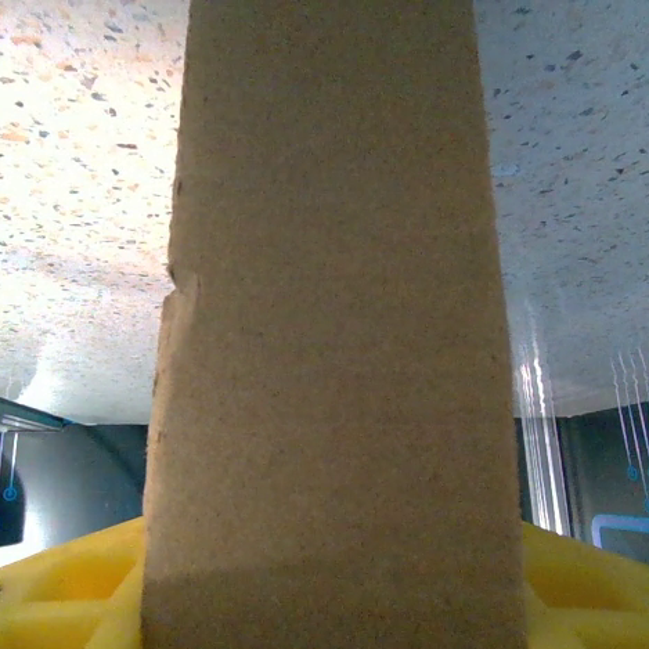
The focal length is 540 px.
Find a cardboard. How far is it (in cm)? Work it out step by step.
Pixel: (334, 522)
Opposite edges: (162, 331), (505, 331)
Size in pixels = 505 - 162 = 343 px
True size ≈ 3.8 cm
Distance from the camera = focal length × true size / size in pixels = 540 × 3.8 / 343 = 6.0 cm
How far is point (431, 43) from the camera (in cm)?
6.5
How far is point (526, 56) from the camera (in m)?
0.102
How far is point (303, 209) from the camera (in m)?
0.062
